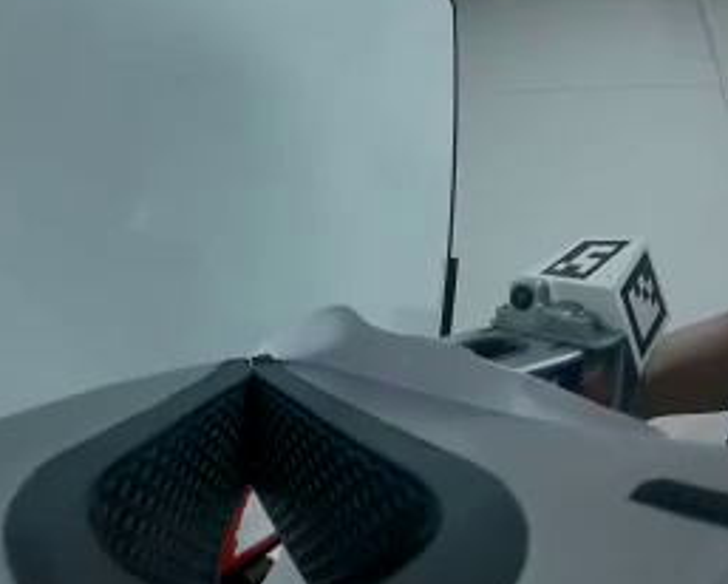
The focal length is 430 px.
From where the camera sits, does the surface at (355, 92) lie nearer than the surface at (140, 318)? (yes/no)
No.
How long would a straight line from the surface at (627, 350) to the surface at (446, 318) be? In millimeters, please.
673 mm.
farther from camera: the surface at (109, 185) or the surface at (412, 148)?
The surface at (412, 148).
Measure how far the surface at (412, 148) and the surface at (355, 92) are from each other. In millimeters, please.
214 mm.
